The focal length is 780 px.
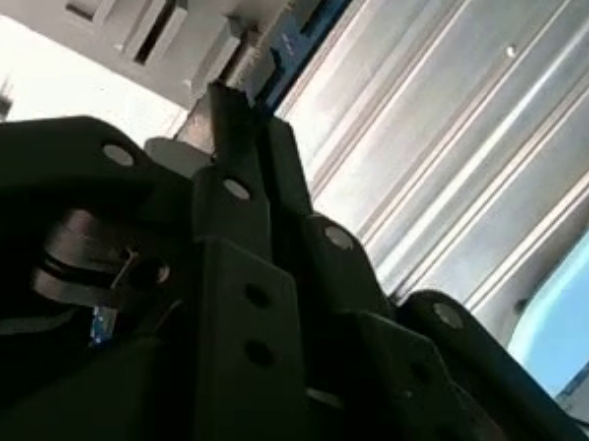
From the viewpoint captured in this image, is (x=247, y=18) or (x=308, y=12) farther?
(x=247, y=18)

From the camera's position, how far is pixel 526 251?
1.448 feet

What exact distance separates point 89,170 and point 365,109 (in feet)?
0.944

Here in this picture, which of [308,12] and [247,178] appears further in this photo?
[308,12]

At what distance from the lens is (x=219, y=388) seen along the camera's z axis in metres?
0.079

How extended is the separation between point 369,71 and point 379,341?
28.6 centimetres

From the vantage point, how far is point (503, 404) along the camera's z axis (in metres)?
0.116

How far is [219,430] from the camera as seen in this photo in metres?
0.074

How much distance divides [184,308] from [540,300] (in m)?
0.347

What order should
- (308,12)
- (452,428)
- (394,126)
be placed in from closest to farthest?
(452,428)
(308,12)
(394,126)

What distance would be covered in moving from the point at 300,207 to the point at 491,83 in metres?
0.271

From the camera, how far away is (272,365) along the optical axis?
0.288ft

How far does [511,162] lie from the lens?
16.18 inches

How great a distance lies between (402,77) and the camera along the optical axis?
0.379m

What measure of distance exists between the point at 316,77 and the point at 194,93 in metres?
0.061

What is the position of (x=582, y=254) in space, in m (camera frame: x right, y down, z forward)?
(0.138, 0.016, 0.401)

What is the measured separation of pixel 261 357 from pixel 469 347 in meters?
0.047

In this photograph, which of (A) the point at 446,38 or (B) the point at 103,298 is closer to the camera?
(B) the point at 103,298

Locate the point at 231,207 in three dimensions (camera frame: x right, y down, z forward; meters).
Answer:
(-0.010, -0.002, 0.120)

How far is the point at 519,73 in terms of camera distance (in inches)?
15.18

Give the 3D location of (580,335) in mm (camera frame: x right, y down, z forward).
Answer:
(144, 59, 423)

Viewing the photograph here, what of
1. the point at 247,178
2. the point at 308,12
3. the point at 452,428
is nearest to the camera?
the point at 452,428

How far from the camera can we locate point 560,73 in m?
0.388
